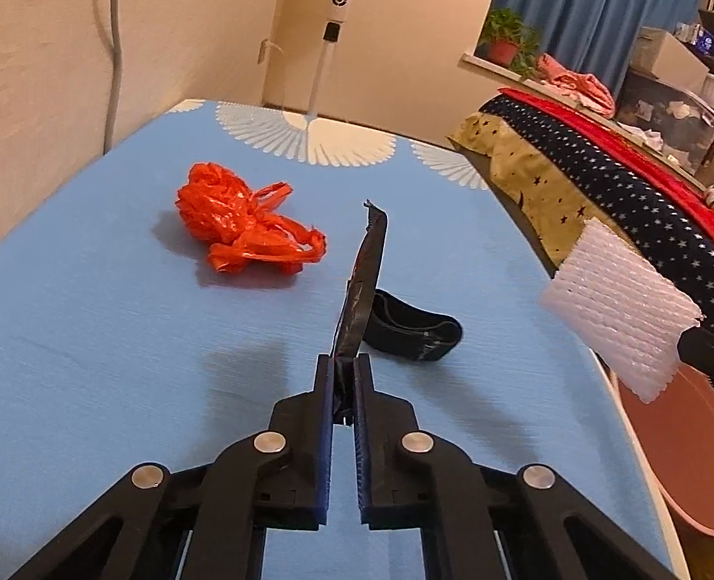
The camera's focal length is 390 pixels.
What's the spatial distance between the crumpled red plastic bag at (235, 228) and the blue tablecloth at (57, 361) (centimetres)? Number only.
14.4

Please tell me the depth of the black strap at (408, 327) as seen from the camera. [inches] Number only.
9.7

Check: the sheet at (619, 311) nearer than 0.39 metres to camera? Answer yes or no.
yes

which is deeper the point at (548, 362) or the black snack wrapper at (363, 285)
point at (548, 362)

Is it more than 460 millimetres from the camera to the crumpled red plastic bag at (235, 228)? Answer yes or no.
no

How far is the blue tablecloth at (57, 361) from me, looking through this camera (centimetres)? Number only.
16.5

